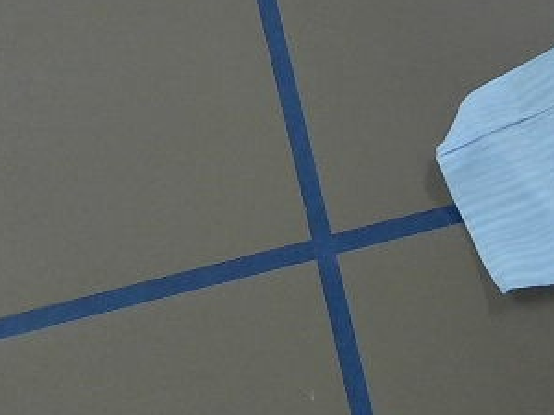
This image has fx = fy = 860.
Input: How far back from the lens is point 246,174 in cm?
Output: about 43.4 cm
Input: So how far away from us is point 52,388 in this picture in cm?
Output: about 42.9 cm
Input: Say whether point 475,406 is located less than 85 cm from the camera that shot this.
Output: yes
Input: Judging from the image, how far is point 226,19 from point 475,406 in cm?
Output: about 23.1 cm
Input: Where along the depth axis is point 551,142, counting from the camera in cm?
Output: about 41.2 cm
